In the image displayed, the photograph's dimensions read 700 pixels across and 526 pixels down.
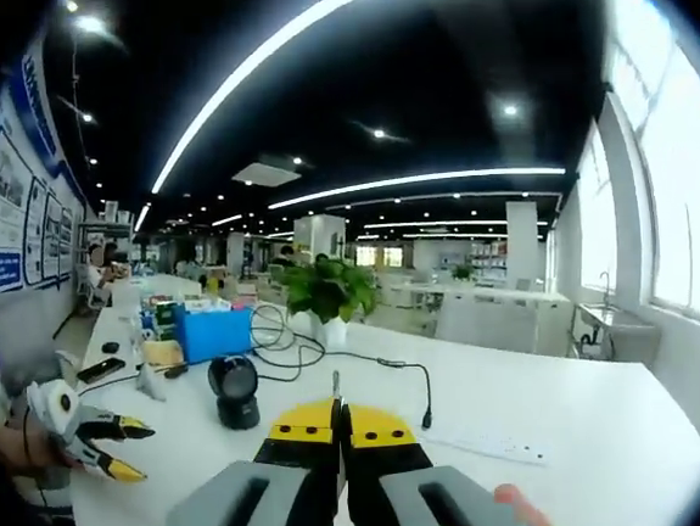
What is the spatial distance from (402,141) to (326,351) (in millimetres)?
3175

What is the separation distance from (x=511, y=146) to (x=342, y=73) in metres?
2.367

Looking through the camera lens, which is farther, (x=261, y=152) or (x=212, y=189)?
(x=212, y=189)

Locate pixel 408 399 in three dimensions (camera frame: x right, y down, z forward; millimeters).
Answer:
(130, 303, 506)

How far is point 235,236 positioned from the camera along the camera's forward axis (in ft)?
17.113

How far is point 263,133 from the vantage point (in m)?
3.091

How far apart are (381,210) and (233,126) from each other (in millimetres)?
3233

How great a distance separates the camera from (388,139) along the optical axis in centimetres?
318.8

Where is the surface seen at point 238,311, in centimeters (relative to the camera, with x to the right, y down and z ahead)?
(-33.8, 14.2, 71.9)

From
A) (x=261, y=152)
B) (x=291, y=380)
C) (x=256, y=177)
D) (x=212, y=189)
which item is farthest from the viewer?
(x=212, y=189)

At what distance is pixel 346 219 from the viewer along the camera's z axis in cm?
511.2

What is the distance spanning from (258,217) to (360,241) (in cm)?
222.2

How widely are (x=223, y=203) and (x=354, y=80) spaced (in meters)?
4.242

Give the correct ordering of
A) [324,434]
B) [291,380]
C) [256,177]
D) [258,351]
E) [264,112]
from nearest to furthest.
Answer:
[324,434] → [291,380] → [258,351] → [264,112] → [256,177]

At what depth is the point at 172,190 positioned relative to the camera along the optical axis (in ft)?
14.860

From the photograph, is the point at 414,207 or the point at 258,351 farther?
the point at 414,207

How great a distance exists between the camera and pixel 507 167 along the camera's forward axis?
3.187 metres

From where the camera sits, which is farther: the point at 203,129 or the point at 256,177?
the point at 256,177

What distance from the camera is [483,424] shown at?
1.239 feet

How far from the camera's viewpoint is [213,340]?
0.653 metres

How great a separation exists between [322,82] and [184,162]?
9.616 ft

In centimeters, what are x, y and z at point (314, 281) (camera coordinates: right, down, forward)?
(-11.5, 6.1, 83.5)

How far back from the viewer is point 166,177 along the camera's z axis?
11.881ft
